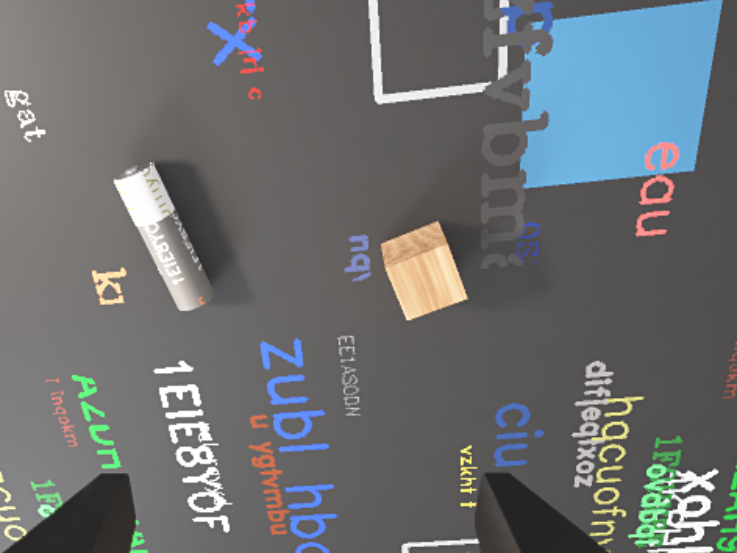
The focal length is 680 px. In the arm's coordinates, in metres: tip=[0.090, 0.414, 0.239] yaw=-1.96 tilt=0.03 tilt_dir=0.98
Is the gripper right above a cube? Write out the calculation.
Cube: pixel (422, 271)
Going straight down, the gripper lands at: (316, 171)
Error right in the picture ≈ 0.044 m
Error up in the picture ≈ -0.035 m
Picture right, in the arm's axes = (cos(yaw), sin(yaw)) = (cos(-1.96), sin(-1.96)) = (-0.379, -0.925)
Picture up, in the arm's axes = (-sin(yaw), cos(yaw)) = (0.925, -0.379)
Move = error right × picture right + error up × picture up = 0.044 × (-0.379, -0.925) + (-0.035) × (0.925, -0.379) = (-0.049, -0.027) m
Target = tip + move = (0.090, 0.414) + (-0.049, -0.027) = (0.041, 0.387) m
Distance to move = √((-0.049)² + (-0.027)²) = 0.056 m
Lined up (within 0.02 m)? 0.056 ≥ 0.02, so no
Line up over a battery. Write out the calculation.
Battery: pixel (164, 236)
Going straight down, the gripper lands at: (316, 171)
Error right in the picture ≈ -0.065 m
Error up in the picture ≈ -0.023 m
Picture right, in the arm's axes = (cos(yaw), sin(yaw)) = (cos(-1.96), sin(-1.96)) = (-0.379, -0.925)
Picture up, in the arm's axes = (-sin(yaw), cos(yaw)) = (0.925, -0.379)
Move = error right × picture right + error up × picture up = -0.065 × (-0.379, -0.925) + (-0.023) × (0.925, -0.379) = (0.003, 0.069) m
Target = tip + move = (0.090, 0.414) + (0.003, 0.069) = (0.093, 0.483) m
Distance to move = √(0.003² + 0.069²) = 0.069 m
Lined up before the move (within 0.02 m)? 0.069 ≥ 0.02, so no
